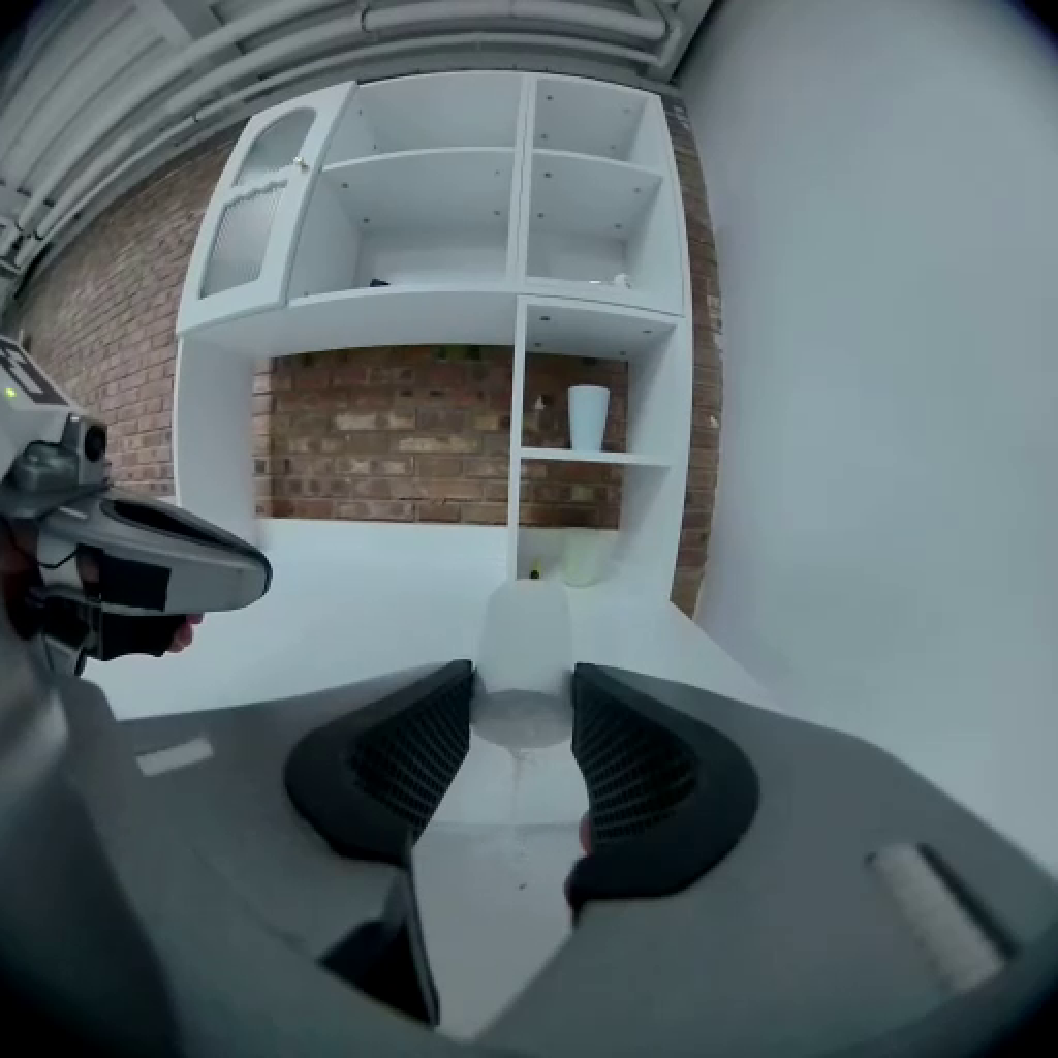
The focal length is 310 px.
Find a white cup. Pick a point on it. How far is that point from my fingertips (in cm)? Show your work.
Where the fingertips would meet: pixel (508, 664), depth ≈ 10.7 cm
White cup: pixel (585, 418), depth ≈ 56.2 cm
Forward = object depth - fingertip depth = 56.2 - 10.7 = 45.5 cm
Right of the fingertips ≈ 11.4 cm
Down from the fingertips ≈ -23.7 cm
Straight-line distance = √(forward² + right² + down²) = √(45.5² + 11.4² + (-23.7)²) = 52.6 cm
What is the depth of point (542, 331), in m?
0.541
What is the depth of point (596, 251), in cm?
63.6
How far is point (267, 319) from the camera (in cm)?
42.6
